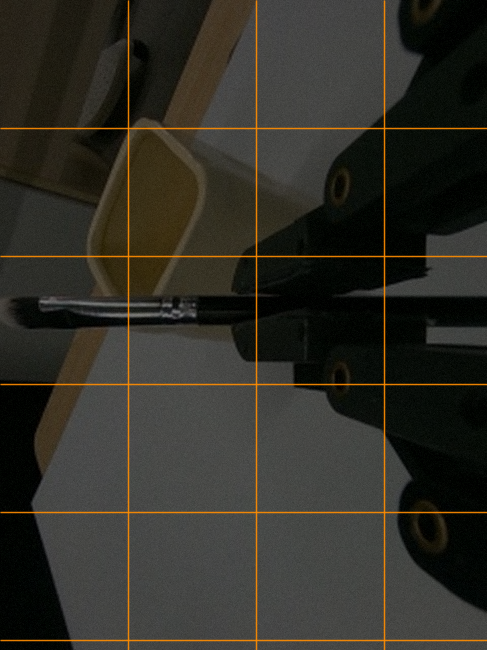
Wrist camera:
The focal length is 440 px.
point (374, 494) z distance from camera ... 22.4 cm
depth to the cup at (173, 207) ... 25.4 cm
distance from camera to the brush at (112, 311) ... 9.0 cm
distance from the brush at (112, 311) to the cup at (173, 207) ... 17.6 cm
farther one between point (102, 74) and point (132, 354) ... point (102, 74)
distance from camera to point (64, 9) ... 112.9 cm
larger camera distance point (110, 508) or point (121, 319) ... point (110, 508)
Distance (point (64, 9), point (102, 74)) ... 58.2 cm
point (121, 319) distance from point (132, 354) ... 32.8 cm
